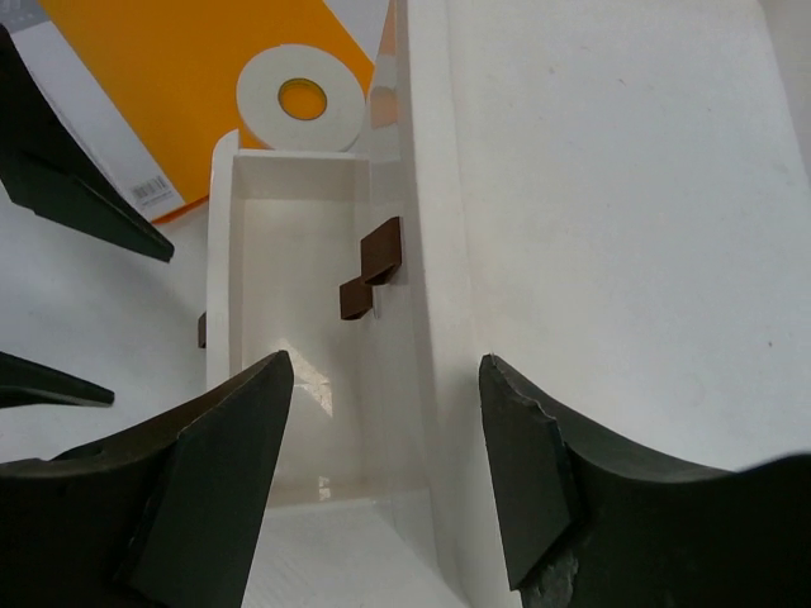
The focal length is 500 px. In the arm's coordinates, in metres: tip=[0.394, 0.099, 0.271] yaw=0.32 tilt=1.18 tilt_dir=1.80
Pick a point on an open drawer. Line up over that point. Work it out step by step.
Open drawer: pixel (292, 329)
Where the gripper would land: (324, 421)
Gap right in the image: about -0.029 m
Gap up in the image: about 0.070 m
Image right, in the arm's axes = (cos(yaw), sin(yaw)) = (cos(0.32), sin(0.32)) = (0.949, 0.315)
Image up, in the arm's axes = (-sin(yaw), cos(yaw)) = (-0.315, 0.949)
Move = gap right * image right + gap up * image up = -0.029 * (0.949, 0.315) + 0.070 * (-0.315, 0.949) = (-0.050, 0.057) m
Goal = tip + move = (0.394, 0.099) + (-0.050, 0.057) = (0.344, 0.156) m
Length of the move = sqrt((-0.050)^2 + 0.057^2) = 0.076 m
Lined up already (within 0.02 m)? 0.076 >= 0.02, so no
